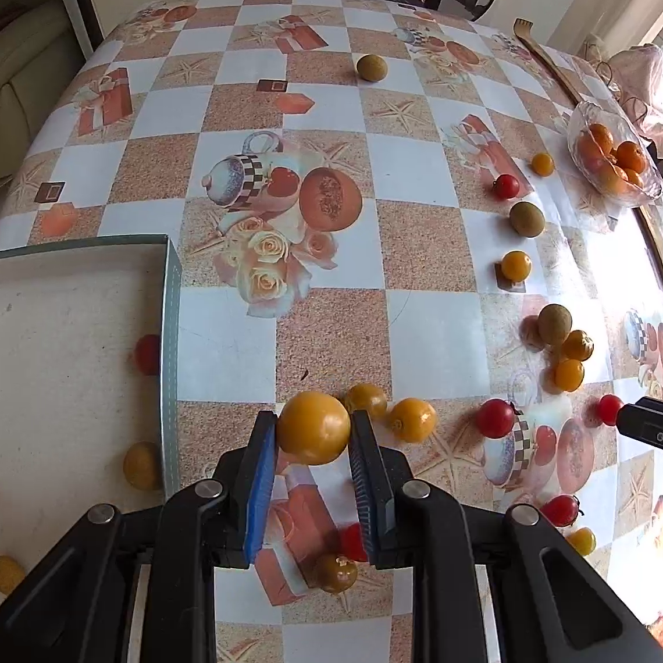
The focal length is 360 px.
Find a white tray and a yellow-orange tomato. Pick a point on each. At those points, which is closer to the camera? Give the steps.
White tray: at (30, 389), depth ≈ 17.0 cm
Yellow-orange tomato: at (311, 431), depth ≈ 10.8 cm
Depths: 10.8 < 17.0
Closer: yellow-orange tomato
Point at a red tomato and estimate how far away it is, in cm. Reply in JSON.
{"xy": [495, 415], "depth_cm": 17.7}
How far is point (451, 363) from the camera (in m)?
0.20
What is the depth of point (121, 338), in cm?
18.8
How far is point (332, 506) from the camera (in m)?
0.18
